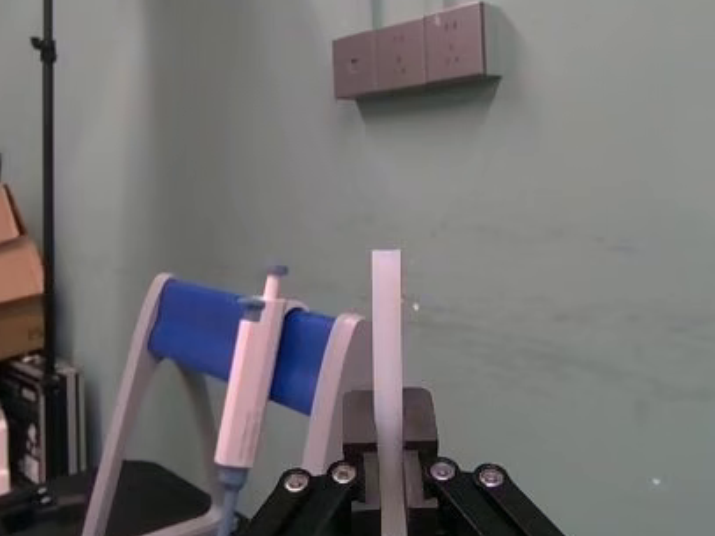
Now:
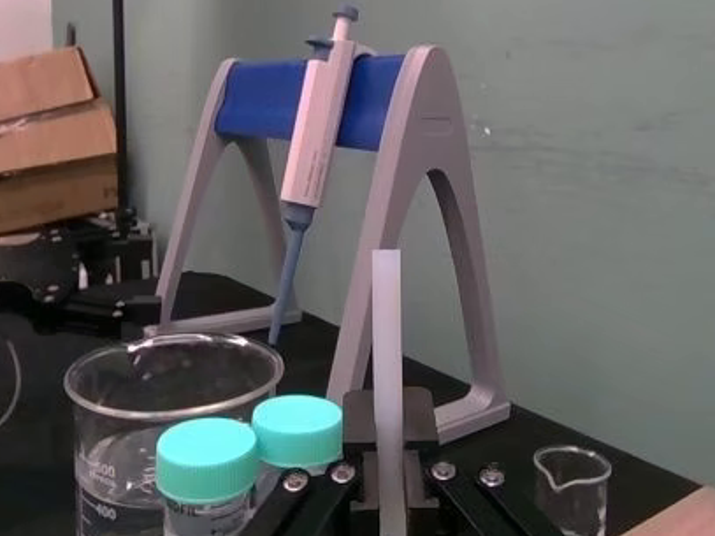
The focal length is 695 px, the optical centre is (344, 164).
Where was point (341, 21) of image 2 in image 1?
[272, 279]
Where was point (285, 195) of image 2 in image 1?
[220, 455]
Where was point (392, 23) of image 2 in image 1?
[321, 196]
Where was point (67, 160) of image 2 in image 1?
out of view
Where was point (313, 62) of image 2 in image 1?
[245, 322]
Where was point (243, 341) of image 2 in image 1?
out of view
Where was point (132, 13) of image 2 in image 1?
[62, 150]
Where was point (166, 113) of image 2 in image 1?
[95, 254]
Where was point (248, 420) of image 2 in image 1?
out of view
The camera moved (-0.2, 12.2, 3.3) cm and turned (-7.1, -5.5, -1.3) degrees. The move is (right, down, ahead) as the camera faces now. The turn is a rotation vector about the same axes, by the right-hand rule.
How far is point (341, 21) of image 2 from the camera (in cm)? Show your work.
Same point in image 1: (272, 279)
Lens distortion: small
Corrected for the turn = (272, 279) rotated by (7.1, 5.5, 1.3) degrees = (338, 191)
Shift in y = 191 - 21 = 170 px
Pixels from centre = 191 - 164 = 27 px
Depth = (focal length * move down - pixels from centre * move ahead) / shift = (695 * 12.2 - 27 * 3.3) / 170 = (8479 - 89.1) / 170 = 8389.9 / 170 = 49.4 cm
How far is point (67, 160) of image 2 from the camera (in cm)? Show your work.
Same point in image 1: out of view, so can't triangulate
Depth by eye: about 177.1 cm
